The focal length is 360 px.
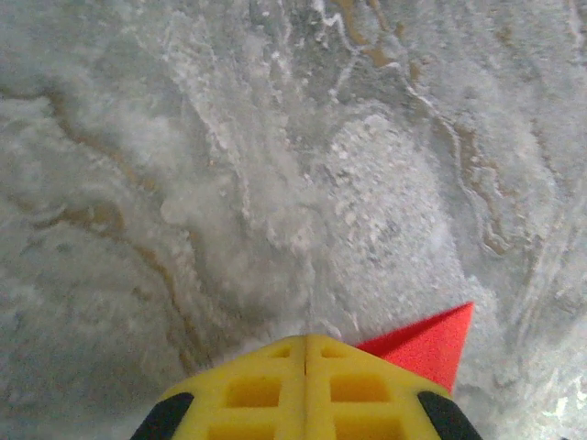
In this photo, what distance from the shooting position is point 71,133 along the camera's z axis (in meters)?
0.062

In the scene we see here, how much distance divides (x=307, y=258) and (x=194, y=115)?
49 mm

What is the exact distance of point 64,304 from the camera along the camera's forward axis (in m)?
0.069

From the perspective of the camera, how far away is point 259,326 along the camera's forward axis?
3.85 inches

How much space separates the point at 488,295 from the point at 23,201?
18.4cm

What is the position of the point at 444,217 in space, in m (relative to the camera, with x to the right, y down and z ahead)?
(0.055, -0.001, 0.134)

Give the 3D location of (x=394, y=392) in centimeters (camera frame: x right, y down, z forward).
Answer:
(1.7, 3.0, 6.3)

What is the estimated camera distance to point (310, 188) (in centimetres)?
9.5

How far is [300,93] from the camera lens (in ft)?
0.282

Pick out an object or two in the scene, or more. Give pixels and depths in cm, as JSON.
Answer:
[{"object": "paper", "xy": [426, 345], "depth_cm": 14.8}]

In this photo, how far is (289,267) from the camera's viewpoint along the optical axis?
0.322ft

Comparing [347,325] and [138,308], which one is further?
[347,325]

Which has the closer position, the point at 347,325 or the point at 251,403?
the point at 251,403

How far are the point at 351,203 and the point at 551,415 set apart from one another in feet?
1.104

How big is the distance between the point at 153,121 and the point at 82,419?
2.58 inches

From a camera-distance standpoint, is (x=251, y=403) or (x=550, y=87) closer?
(x=251, y=403)

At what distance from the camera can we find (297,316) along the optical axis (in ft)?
0.345

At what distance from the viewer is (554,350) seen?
0.262 meters
